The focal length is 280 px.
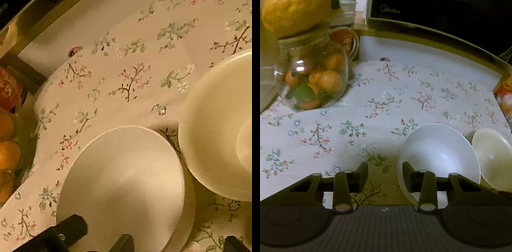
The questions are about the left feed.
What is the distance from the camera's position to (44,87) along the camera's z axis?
1.347 feet

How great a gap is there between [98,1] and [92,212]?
0.299 metres

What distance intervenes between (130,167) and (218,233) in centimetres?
7.9

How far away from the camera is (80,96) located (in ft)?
1.167

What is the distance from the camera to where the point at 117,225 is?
0.190 m

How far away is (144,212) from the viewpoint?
0.184 m

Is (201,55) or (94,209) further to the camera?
(201,55)

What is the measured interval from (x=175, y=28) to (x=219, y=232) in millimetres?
234

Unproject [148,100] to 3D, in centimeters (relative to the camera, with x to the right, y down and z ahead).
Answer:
(2.2, -2.6, 28.2)

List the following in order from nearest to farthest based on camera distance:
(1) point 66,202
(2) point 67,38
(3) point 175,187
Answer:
(3) point 175,187
(1) point 66,202
(2) point 67,38

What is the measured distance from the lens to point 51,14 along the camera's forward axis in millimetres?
381

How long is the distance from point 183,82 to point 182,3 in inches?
5.36

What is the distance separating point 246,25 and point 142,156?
17.7cm

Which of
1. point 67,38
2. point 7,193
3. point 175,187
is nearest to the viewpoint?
point 175,187

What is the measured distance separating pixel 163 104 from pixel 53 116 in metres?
0.163

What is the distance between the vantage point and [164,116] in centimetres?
25.9

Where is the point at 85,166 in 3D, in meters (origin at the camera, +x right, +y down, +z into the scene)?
(-0.030, 0.029, 0.208)

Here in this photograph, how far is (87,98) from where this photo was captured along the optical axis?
13.58 inches

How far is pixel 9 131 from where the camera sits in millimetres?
341

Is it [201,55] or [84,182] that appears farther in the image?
[201,55]

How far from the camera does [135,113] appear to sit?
28.3 centimetres

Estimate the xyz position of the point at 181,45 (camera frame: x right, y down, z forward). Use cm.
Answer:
(5.7, -8.9, 29.5)

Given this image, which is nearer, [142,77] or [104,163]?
[104,163]
